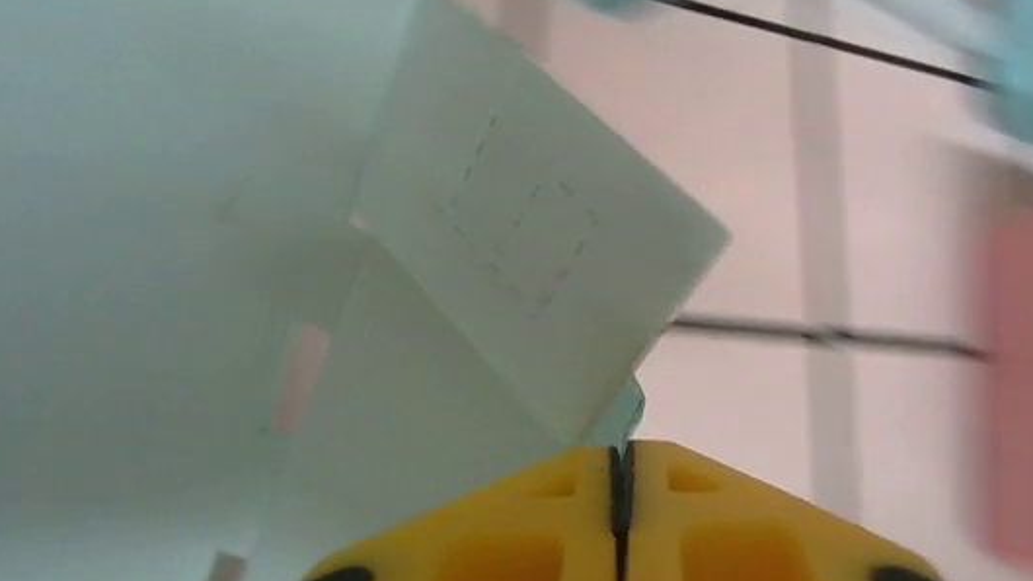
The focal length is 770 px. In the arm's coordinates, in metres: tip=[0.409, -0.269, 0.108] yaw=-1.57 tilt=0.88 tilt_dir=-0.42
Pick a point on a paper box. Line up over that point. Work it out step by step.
Paper box: pixel (283, 217)
Going straight down, the gripper lands at: (436, 469)
Offset right in the picture ~ -0.040 m
Offset up in the picture ~ 0.055 m
Picture right, in the arm's axes = (cos(yaw), sin(yaw)) = (cos(-1.57), sin(-1.57)) = (0.001, -1.000)
Picture up, in the arm's axes = (-sin(yaw), cos(yaw)) = (1.000, 0.001)
Move = offset right * picture right + offset up * picture up = -0.040 * (0.001, -1.000) + 0.055 * (1.000, 0.001) = (0.055, 0.040) m
New position = tip + move = (0.409, -0.269) + (0.055, 0.040) = (0.464, -0.229) m
Length of the move = sqrt(0.055**2 + 0.040**2) = 0.068 m
Lined up to begin with (within 0.02 m)? 0.068 >= 0.02, so no
